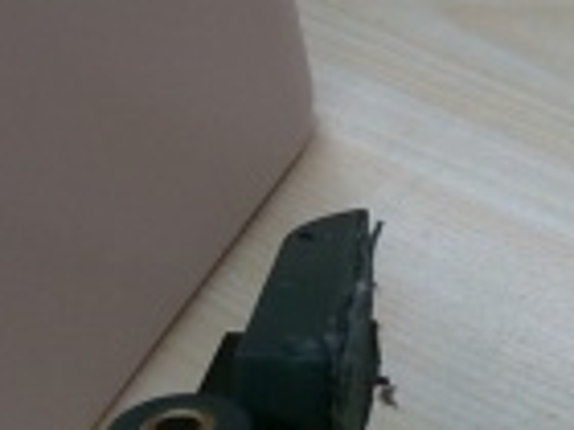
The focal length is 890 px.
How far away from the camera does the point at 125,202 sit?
16.9cm

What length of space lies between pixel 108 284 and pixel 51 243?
2.2 centimetres

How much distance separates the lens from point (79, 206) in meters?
0.159

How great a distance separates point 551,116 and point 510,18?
3.6cm

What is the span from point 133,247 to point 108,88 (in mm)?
37

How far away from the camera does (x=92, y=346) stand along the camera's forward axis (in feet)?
0.589

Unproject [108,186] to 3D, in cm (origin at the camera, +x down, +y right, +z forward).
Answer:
(-0.5, -3.0, 16.3)

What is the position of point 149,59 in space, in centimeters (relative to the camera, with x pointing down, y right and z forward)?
(-2.6, -2.3, 15.7)

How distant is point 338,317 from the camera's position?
8.2 centimetres

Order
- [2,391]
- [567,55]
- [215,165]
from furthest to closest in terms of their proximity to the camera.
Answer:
[567,55], [215,165], [2,391]

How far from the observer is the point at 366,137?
0.224 meters

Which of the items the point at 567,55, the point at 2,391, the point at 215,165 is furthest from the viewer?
the point at 567,55

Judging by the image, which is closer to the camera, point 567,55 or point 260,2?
point 260,2

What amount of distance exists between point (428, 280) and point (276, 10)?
0.067m

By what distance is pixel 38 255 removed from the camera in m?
0.155

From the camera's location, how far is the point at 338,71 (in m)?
0.237

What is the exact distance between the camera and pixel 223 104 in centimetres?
18.3

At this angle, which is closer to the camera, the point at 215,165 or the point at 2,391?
the point at 2,391

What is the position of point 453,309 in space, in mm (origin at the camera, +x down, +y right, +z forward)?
(21, 37, 193)

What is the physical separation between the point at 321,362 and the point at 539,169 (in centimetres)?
14.8

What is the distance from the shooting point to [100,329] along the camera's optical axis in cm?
17.9

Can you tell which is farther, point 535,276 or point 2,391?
point 535,276

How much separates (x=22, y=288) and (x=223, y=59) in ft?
0.185
